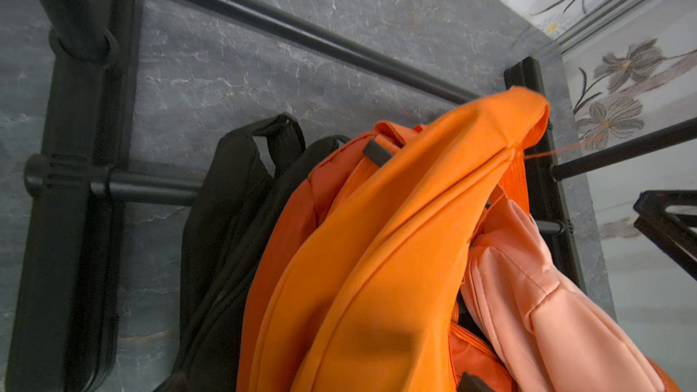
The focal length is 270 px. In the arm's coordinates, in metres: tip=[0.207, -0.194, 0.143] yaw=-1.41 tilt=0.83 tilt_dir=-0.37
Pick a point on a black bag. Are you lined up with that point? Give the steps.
Black bag: pixel (224, 228)
Where the gripper would land if lowered straight down: (244, 340)
Offset right in the image ≈ -0.026 m
Offset up in the image ≈ 0.068 m
Image right, in the arm's axes = (cos(yaw), sin(yaw)) = (cos(-1.41), sin(-1.41)) = (0.160, -0.987)
Image up, in the arm's axes = (-sin(yaw), cos(yaw)) = (0.987, 0.160)
Move = offset right × image right + offset up × image up = -0.026 × (0.160, -0.987) + 0.068 × (0.987, 0.160) = (0.063, 0.037) m
Target = tip + move = (0.207, -0.194) + (0.063, 0.037) = (0.270, -0.157) m
Length of the move = √(0.063² + 0.037²) = 0.073 m
Lined up (within 0.02 m)? 0.073 ≥ 0.02, so no
